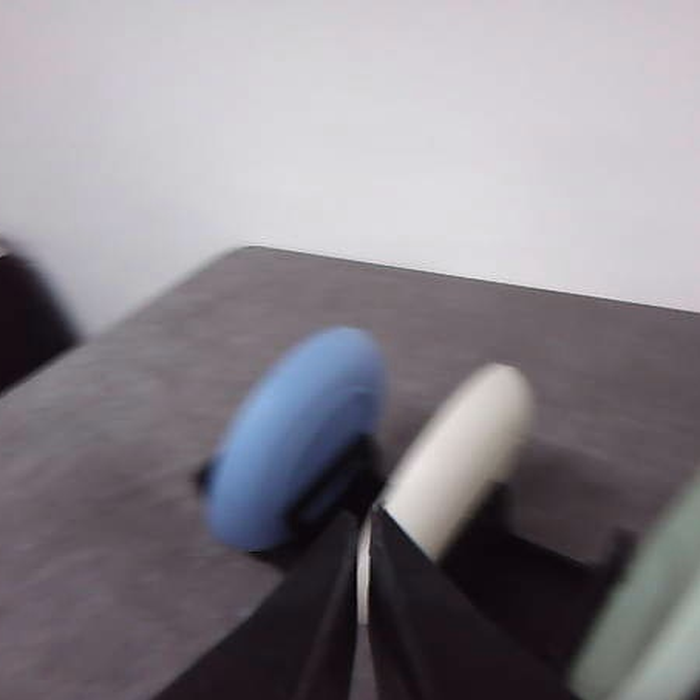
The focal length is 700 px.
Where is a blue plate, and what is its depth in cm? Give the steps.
Pixel: (319, 400)
Opposite edges: (215, 536), (370, 337)
Span in the image = sqrt((370 - 215)^2 + (536 - 337)^2) = 252 px
Physical span: about 18.9 cm
Distance = focal length * physical span / span in the image = 700 * 18.9 / 252 = 52.5 cm
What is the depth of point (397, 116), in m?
0.837
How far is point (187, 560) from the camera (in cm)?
61.6
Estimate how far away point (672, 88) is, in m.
0.635
